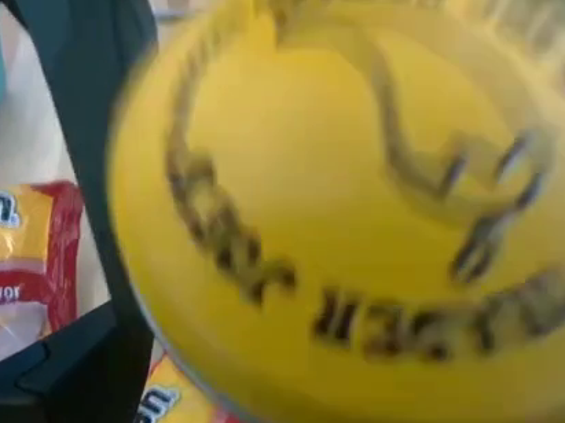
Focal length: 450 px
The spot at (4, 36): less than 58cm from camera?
yep
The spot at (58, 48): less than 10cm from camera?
yep
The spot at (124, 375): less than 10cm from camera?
yep
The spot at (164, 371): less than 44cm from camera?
yep
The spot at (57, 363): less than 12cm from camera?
yep
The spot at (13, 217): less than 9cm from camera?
nope
